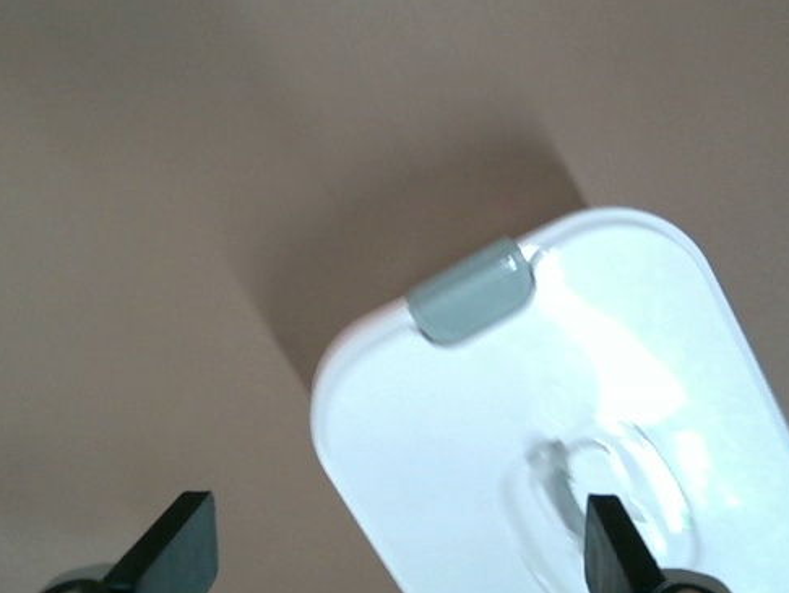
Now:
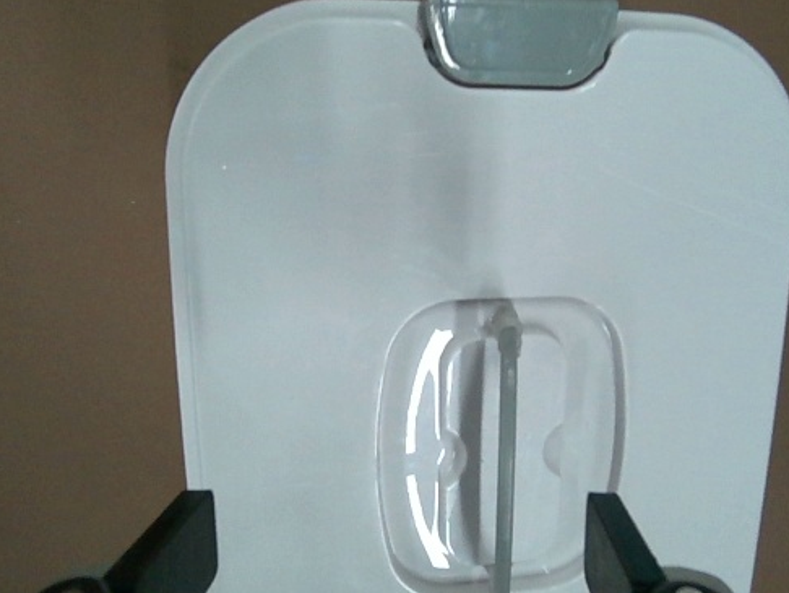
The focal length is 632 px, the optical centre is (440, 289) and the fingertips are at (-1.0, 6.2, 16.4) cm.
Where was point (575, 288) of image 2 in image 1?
[591, 412]
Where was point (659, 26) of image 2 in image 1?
[557, 239]
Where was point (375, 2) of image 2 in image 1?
[385, 321]
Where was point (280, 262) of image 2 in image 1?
[410, 488]
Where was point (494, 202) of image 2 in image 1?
[513, 392]
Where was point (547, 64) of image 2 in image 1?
[500, 303]
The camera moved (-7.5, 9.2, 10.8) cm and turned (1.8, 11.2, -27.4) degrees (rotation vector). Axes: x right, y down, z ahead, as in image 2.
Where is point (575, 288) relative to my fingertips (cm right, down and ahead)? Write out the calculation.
In image 1: (591, 412)
Lens distortion: small
With the camera's turn undone = (591, 412) rotated by (-1.8, -11.2, 27.4) degrees = (393, 456)
Disparity in x = 393 − 575 = -182 px
Pixels from centre = 393 − 440 = -47 px
Depth = (focal length × move right − pixels from centre × move ahead) ÷ disparity = (632 × (-7.5) − (-47) × 10.8) ÷ (-182) = (-4740 − (-507.6)) ÷ (-182) = -4232.4 ÷ (-182) = 23.3 cm
Right of the camera = (x − centre x) × depth ÷ focal length = (575 − 440) × 23.3 ÷ 632 = 5.0 cm
Down from the camera = (y − centre y) × depth ÷ focal length = (288 − 289) × 23.3 ÷ 632 = 0.0 cm
From the fingertips = (right, down, depth) − fingertips = (5.0, 0.0, 23.3) − (-1.0, 6.2, 16.4) = (6.0, -6.2, 6.9) cm
Between the fingers? no
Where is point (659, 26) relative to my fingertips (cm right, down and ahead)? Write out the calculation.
In image 1: (557, 239)
Lens distortion: small
With the camera's turn undone = (557, 239) rotated by (-1.8, -11.2, 27.4) degrees = (442, 289)
Disparity in y = 289 − 26 = 263 px
Pixels from centre = 289 − 289 = 0 px
Depth = (focal length × move down − pixels from centre × move ahead) ÷ disparity = (632 × 9.2 − 0 × 10.8) ÷ 263 = (5814.4 − 0) ÷ 263 = 5814.4 ÷ 263 = 22.1 cm
Right of the camera ≈ 7.8 cm
Down from the camera ≈ -9.3 cm
From the fingertips = (right, down, depth) − fingertips = (7.8, -9.3, 22.1) − (-1.0, 6.2, 16.4) = (8.8, -15.5, 5.7) cm
Between the fingers? no
